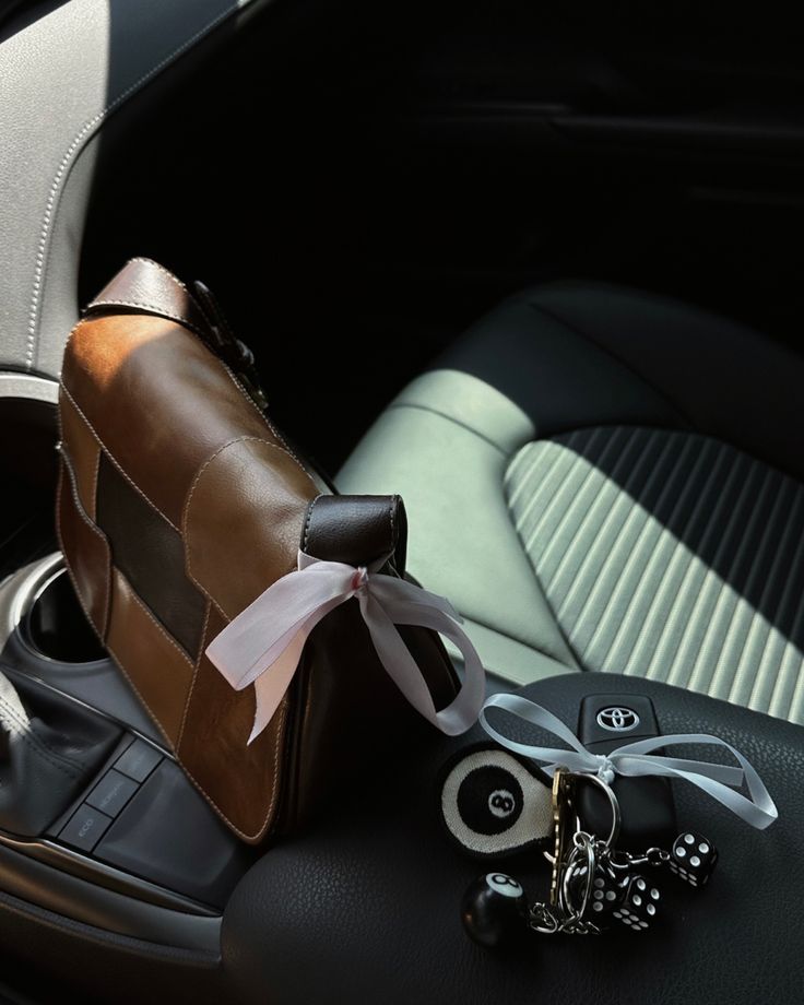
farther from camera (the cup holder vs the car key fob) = cup holder
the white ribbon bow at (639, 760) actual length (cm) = 13.8
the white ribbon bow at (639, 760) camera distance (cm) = 77.4
